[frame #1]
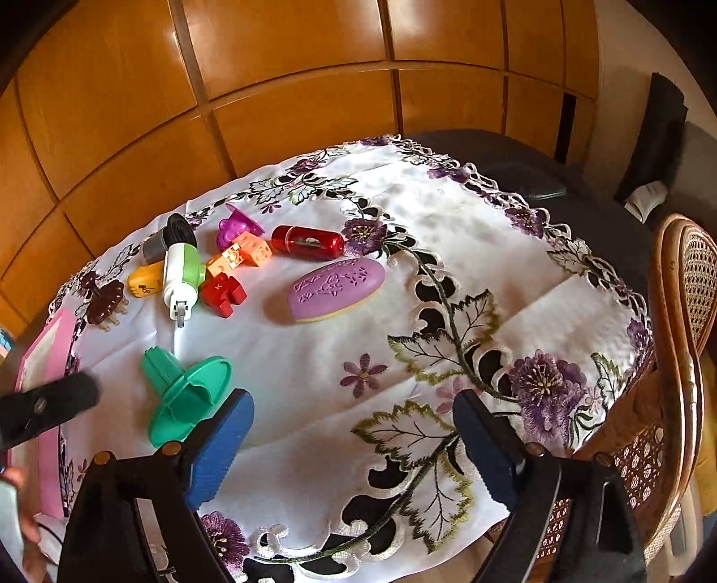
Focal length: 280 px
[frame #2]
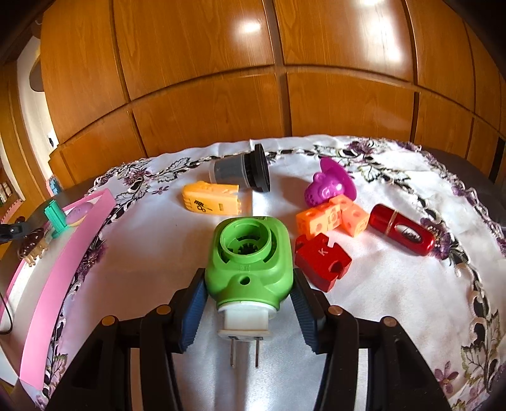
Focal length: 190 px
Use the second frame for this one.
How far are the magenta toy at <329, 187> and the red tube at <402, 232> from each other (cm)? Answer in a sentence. Between the magenta toy at <329, 187> and the red tube at <402, 232>, the distance is 8.5 cm.
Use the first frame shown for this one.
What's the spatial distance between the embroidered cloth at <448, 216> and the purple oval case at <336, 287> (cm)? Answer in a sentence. The 3D distance between the embroidered cloth at <448, 216> and the purple oval case at <336, 287> comes to 16.4 cm.
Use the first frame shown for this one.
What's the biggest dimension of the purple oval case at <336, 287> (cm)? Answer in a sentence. The actual length of the purple oval case at <336, 287> is close to 7.3 cm.
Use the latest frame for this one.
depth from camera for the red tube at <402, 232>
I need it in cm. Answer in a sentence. The camera sees the red tube at <402, 232> at a depth of 13.4 cm.
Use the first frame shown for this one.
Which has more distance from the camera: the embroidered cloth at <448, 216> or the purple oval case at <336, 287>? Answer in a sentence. Between the purple oval case at <336, 287> and the embroidered cloth at <448, 216>, the object deeper in the scene is the embroidered cloth.
